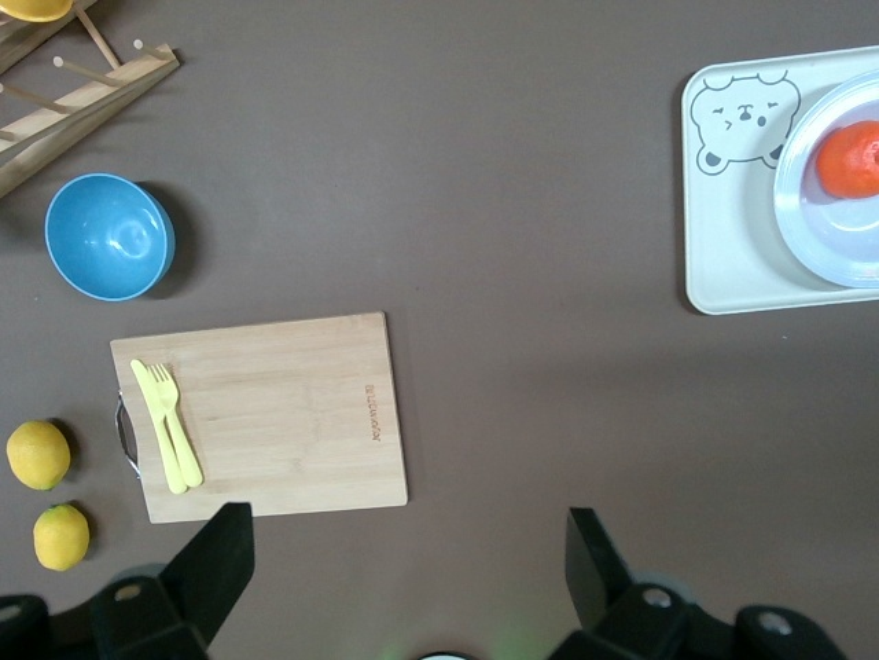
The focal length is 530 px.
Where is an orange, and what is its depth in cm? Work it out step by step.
Pixel: (846, 164)
Endpoints: (847, 127), (847, 197)
Apparent size = 197 - 127 = 70 px
Real size: about 7.0 cm
Depth = focal length * real size / apparent size = 530 * 7.0 / 70 = 53.0 cm
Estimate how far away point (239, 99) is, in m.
0.588
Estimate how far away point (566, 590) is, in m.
0.678
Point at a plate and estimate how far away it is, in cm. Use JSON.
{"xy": [831, 233], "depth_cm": 58.8}
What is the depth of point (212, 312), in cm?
63.0
